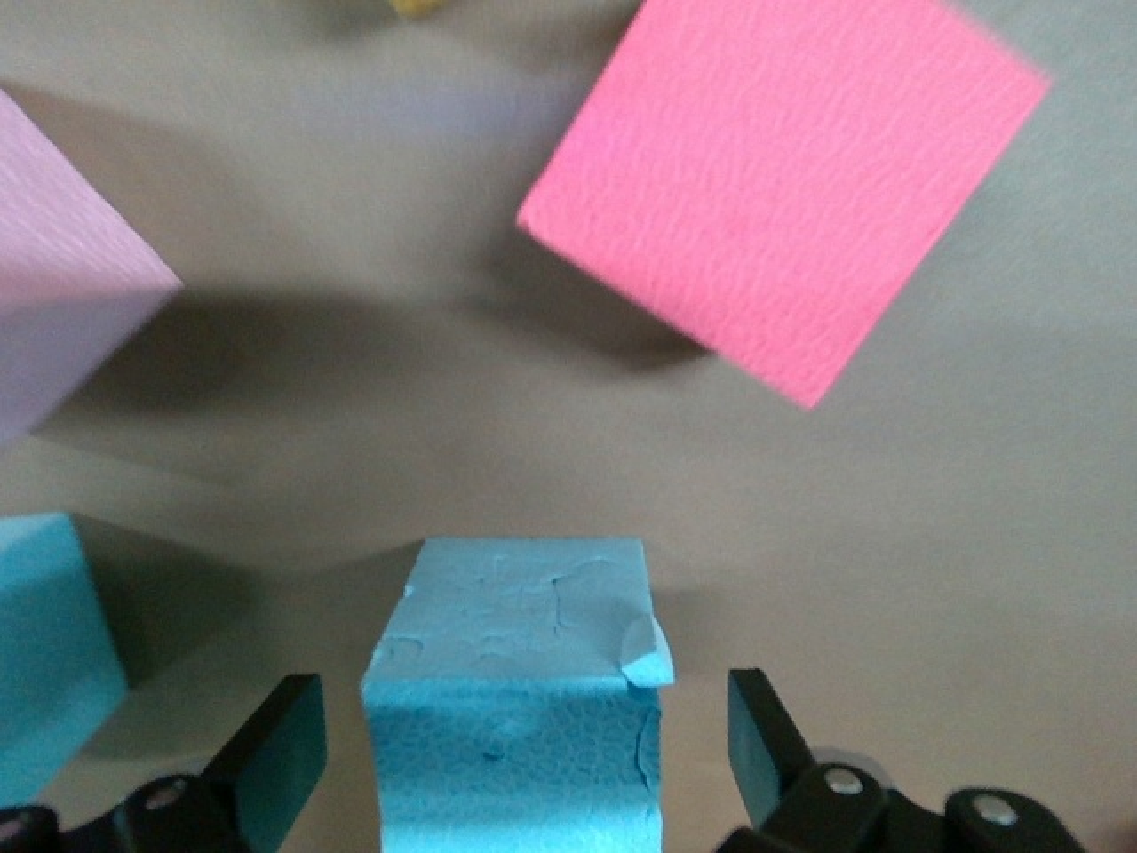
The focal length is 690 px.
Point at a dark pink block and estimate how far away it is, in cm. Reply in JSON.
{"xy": [759, 169], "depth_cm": 10.5}
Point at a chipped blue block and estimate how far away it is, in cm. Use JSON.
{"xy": [519, 670], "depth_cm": 13.0}
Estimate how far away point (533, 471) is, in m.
0.18
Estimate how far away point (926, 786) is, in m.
0.21
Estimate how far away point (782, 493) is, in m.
0.18
